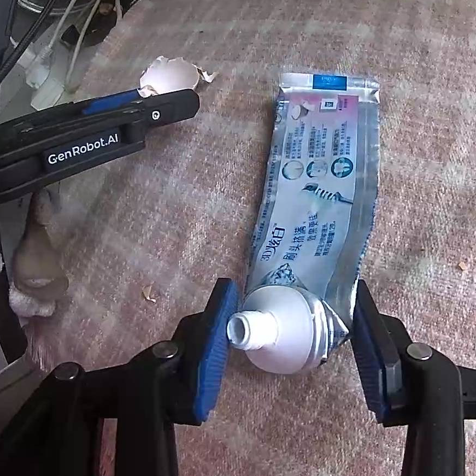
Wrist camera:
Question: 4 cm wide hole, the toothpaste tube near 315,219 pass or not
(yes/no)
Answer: no

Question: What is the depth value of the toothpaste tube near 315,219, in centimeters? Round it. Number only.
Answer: 14

